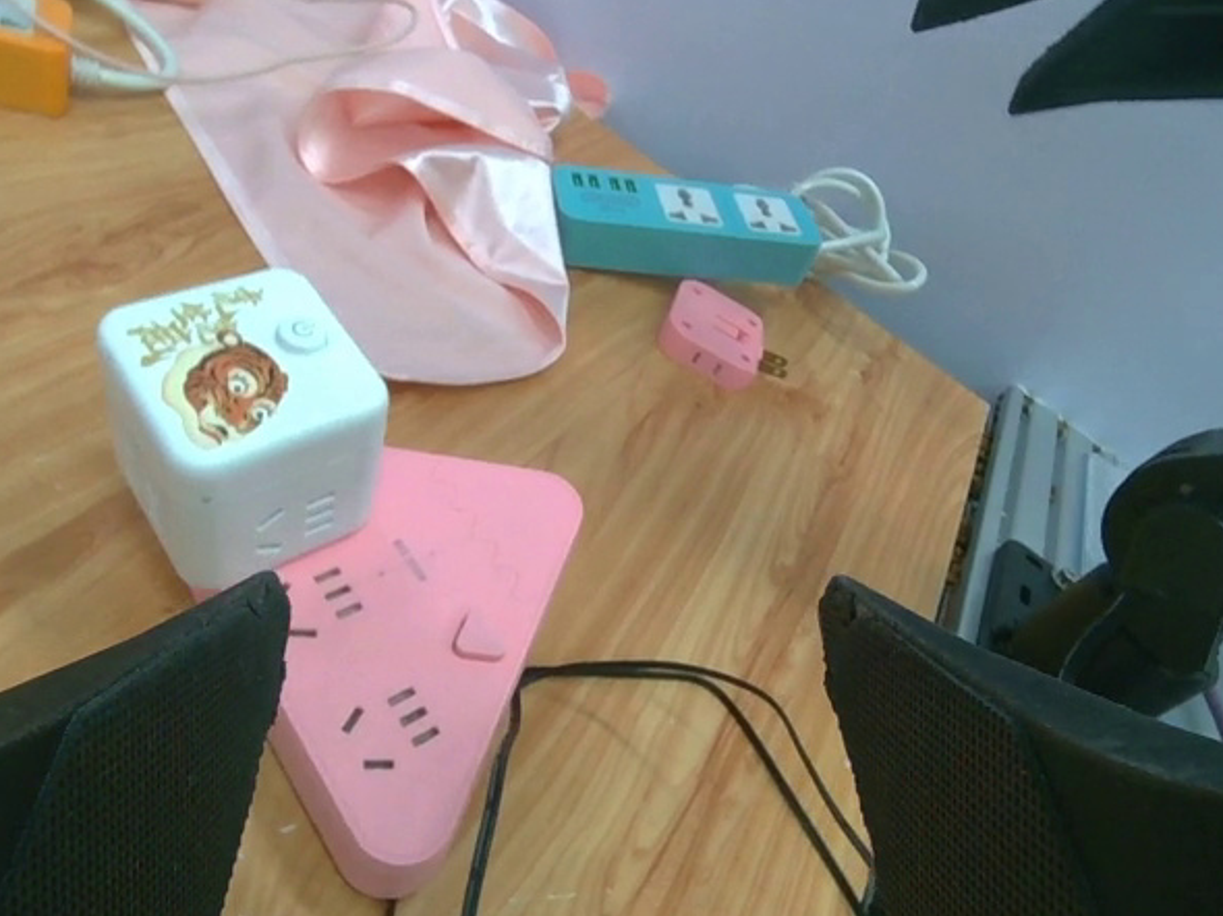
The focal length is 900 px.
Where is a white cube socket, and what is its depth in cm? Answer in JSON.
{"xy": [247, 394], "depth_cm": 21.1}
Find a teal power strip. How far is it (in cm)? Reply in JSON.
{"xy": [649, 224], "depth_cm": 48.0}
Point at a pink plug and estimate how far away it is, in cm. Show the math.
Position in the image: (709, 336)
Opposite edges: (670, 312), (761, 361)
Span in pixels = √((761 − 670)² + (361 − 312)²) = 103 px
Actual span ≈ 5.6 cm
Distance = focal length × actual span / span in pixels = 900 × 5.6 / 103 = 48.9 cm
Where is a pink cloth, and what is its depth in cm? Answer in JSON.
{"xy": [374, 152], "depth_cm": 44.1}
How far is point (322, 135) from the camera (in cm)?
44.1
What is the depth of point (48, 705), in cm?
8.9
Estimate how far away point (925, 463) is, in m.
0.518
